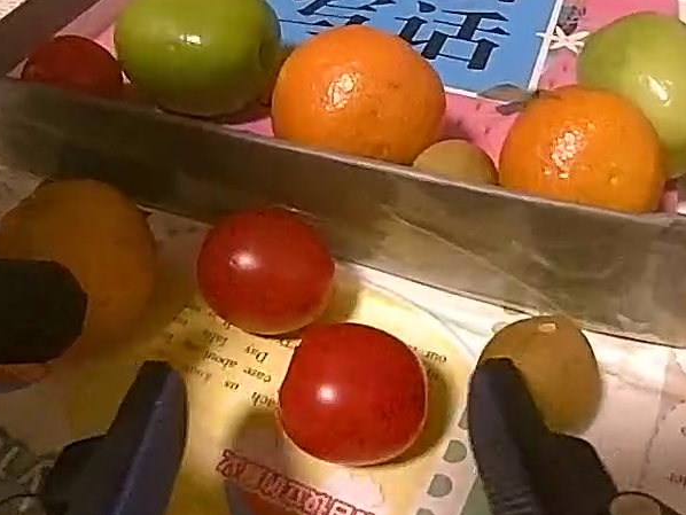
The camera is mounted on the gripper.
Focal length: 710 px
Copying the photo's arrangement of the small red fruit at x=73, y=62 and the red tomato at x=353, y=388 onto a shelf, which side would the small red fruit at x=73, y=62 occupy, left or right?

left

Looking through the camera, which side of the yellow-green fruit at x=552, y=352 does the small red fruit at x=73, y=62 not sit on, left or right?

right

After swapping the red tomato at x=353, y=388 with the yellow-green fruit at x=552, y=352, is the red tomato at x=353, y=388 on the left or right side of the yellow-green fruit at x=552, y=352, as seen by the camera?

right

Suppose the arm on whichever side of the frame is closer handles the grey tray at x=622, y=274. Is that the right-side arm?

yes

